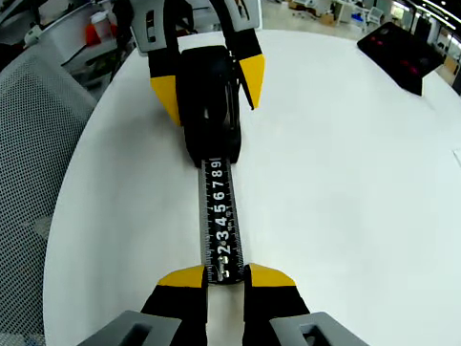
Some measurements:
<question>How wide do my fingers need to spread to hold the tape measure, in centimetres? Number only.</question>
<answer>2.4</answer>
